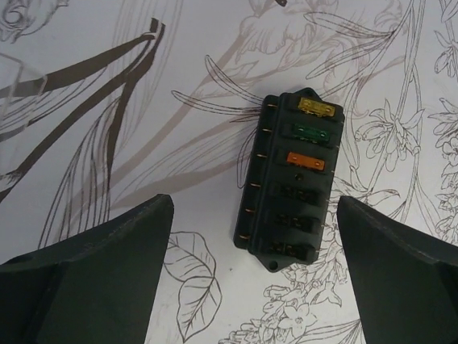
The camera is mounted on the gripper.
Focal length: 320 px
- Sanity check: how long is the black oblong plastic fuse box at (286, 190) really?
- About 11.5 cm.
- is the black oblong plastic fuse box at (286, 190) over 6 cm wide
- No.
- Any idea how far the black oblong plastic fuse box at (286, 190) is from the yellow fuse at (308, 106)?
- About 4.7 cm.
